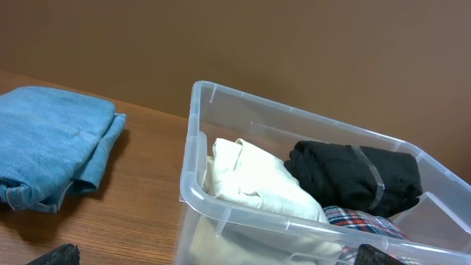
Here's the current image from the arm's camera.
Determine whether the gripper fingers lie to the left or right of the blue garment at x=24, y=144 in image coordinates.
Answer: Right.
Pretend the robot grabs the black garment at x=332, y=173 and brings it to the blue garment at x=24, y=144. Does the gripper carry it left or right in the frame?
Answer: Left.
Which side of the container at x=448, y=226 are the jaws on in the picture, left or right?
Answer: Left.
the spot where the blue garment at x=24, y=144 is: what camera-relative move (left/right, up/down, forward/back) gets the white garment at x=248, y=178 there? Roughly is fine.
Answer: 25 centimeters left, 4 centimeters up, 3 centimeters back.
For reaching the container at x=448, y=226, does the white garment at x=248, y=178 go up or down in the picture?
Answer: Down.
